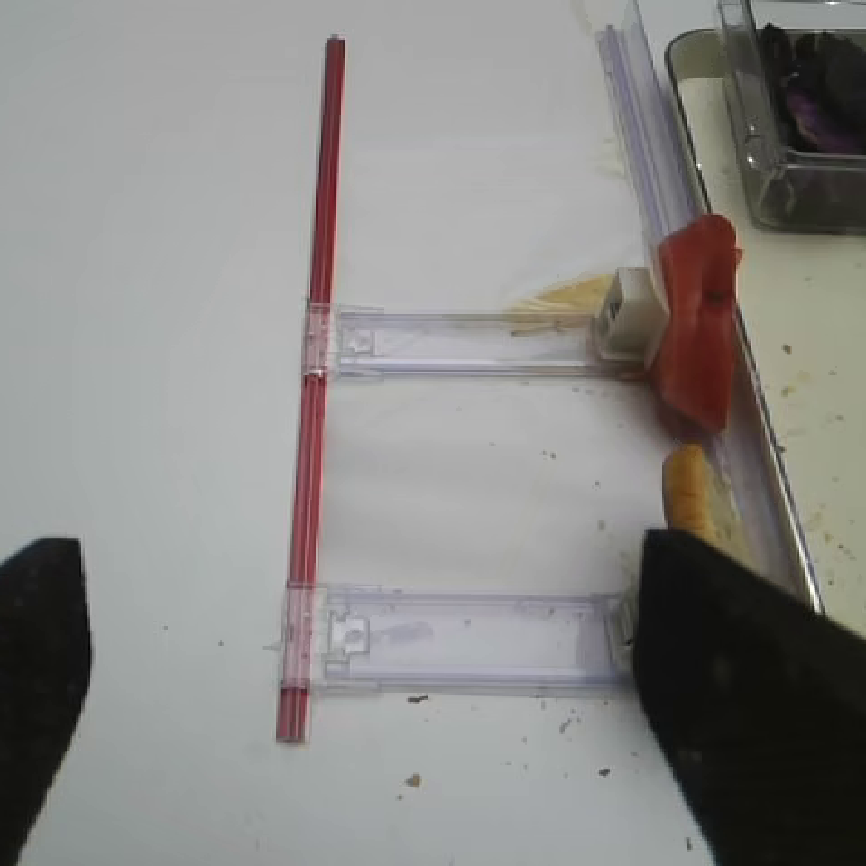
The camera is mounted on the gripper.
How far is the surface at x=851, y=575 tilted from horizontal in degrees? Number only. 0
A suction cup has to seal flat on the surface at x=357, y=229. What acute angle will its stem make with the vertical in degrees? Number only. 0
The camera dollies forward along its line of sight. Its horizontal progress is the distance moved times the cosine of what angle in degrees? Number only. 59
